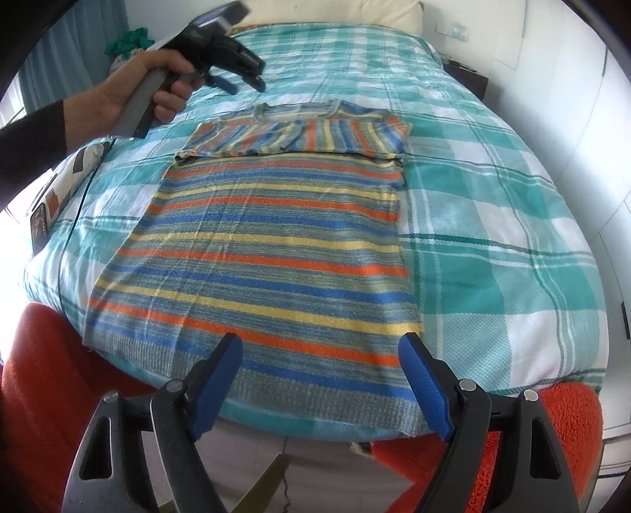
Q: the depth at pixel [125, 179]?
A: 35.2 cm.
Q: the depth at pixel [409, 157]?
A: 32.1 cm.
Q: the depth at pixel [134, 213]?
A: 29.8 cm.
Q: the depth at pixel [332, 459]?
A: 48.0 cm.
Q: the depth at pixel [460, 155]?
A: 32.2 cm.
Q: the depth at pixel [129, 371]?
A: 19.2 cm.
